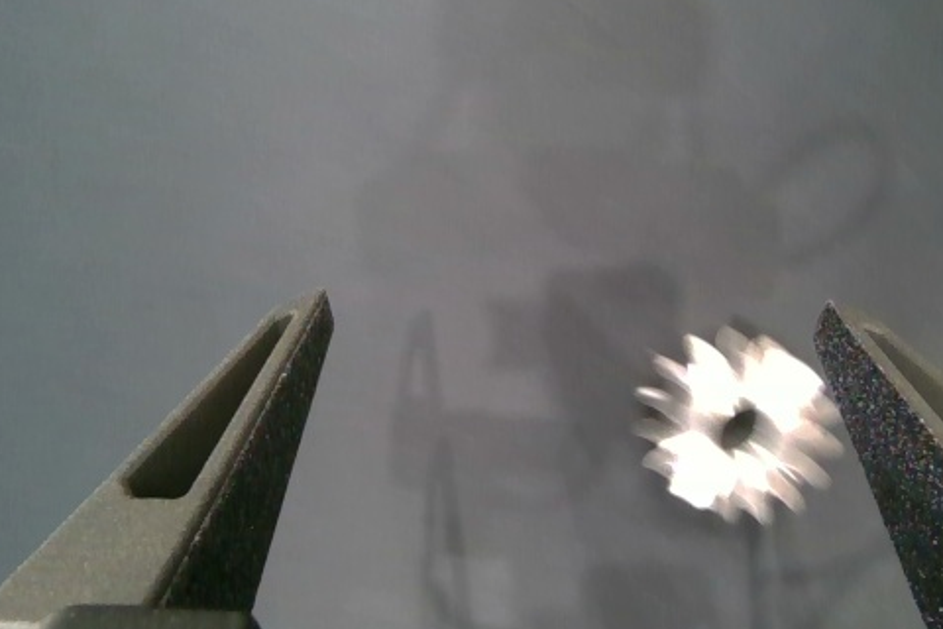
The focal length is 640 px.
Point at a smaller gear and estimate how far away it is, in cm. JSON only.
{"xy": [741, 437], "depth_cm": 21.0}
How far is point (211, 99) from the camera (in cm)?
22.0
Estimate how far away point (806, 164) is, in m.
0.203
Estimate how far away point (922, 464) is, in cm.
9.0
